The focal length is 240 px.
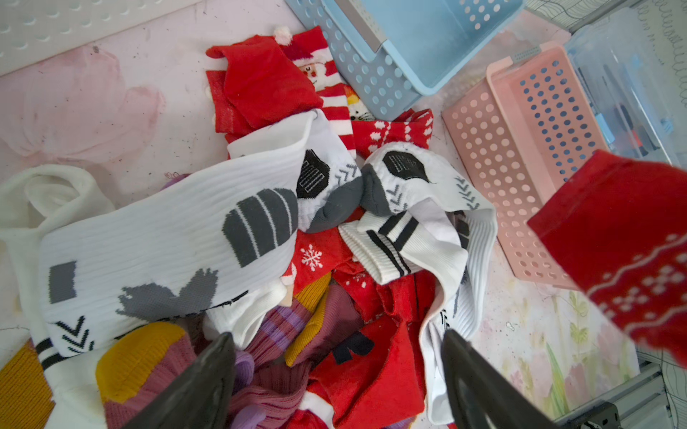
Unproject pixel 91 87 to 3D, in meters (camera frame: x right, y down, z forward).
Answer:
(-0.212, -0.098, 0.207)

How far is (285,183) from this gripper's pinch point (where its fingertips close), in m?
0.110

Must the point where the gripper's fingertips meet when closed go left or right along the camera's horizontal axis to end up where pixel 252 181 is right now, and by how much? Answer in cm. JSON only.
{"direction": "left", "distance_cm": 5.5}

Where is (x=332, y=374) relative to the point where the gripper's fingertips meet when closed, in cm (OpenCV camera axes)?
(-0.5, 7.8, 10.5)

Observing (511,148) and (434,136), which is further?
(434,136)

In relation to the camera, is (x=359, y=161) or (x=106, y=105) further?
(x=359, y=161)

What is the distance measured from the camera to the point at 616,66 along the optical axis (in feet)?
1.160

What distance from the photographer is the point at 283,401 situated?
19.3 cm

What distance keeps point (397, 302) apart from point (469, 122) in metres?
0.252

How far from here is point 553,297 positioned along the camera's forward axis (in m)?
0.399

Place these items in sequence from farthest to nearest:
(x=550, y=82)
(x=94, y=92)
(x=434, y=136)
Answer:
(x=550, y=82)
(x=434, y=136)
(x=94, y=92)

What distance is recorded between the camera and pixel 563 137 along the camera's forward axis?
406mm

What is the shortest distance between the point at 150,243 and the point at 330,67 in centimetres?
24.2

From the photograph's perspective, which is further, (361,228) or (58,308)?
(361,228)

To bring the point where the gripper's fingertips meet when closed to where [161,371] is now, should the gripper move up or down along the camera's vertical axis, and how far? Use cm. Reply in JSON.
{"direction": "down", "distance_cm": 3.5}

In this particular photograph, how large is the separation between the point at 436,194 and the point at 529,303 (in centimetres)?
29.1

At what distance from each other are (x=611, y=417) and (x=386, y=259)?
1.661ft

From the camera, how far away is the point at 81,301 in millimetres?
150

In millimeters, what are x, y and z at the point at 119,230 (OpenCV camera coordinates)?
(-143, 13, 158)

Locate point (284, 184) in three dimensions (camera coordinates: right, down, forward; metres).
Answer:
(-0.039, -0.017, 0.173)

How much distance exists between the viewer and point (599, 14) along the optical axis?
56.5 centimetres

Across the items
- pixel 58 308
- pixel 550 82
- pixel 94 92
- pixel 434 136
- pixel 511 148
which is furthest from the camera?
pixel 550 82

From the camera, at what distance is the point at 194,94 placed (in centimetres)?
23.7

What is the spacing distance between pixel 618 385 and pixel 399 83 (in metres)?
0.630

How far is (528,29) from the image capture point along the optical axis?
502mm

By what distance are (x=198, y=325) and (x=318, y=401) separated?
0.117m

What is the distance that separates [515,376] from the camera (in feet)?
1.118
